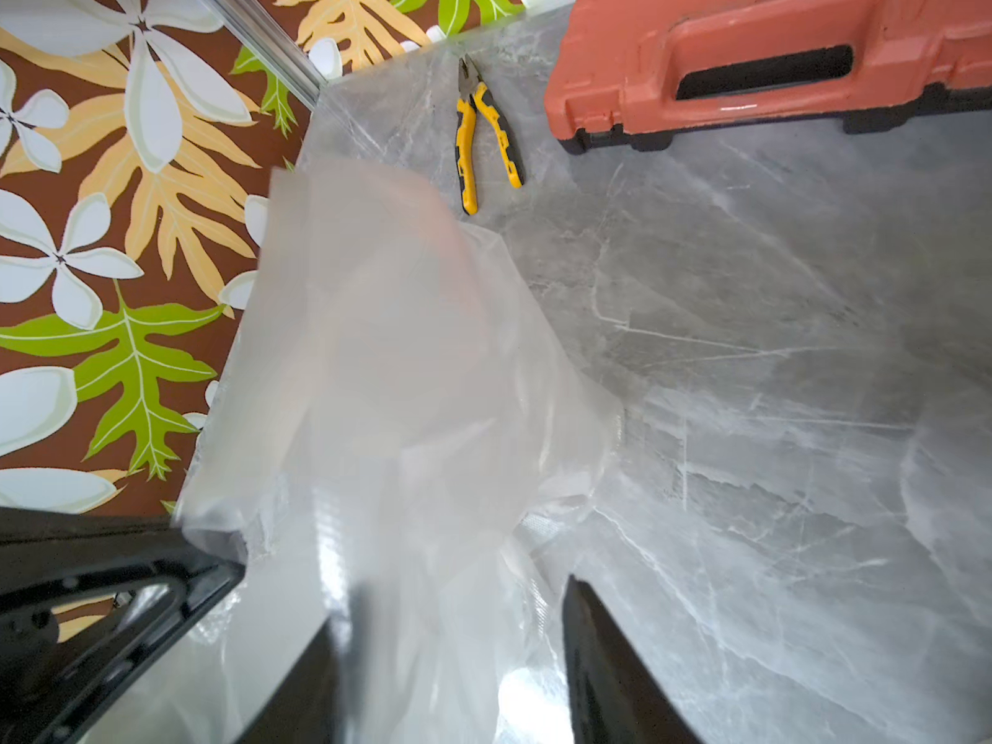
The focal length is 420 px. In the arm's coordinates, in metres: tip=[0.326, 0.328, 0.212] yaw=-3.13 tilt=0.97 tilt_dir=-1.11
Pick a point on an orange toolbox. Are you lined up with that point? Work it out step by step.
Orange toolbox: at (663, 68)
Where the gripper would land if lowered straight down: (634, 573)
Gap right in the image ≈ 0.068 m
Gap up in the image ≈ 0.278 m
Image right, in the arm's axes = (cos(yaw), sin(yaw)) = (cos(-3.13), sin(-3.13)) = (-1.000, -0.012)
Image up, in the arm's axes = (-sin(yaw), cos(yaw)) = (0.012, -1.000)
Move = gap right × image right + gap up × image up = 0.068 × (-1.000, -0.012) + 0.278 × (0.012, -1.000) = (-0.065, -0.279) m
New position = tip + move = (0.326, 0.328) + (-0.065, -0.279) = (0.261, 0.049) m
Distance to move = √((-0.065)² + (-0.279)²) = 0.286 m
Lined up (within 0.02 m)? 0.286 ≥ 0.02, so no
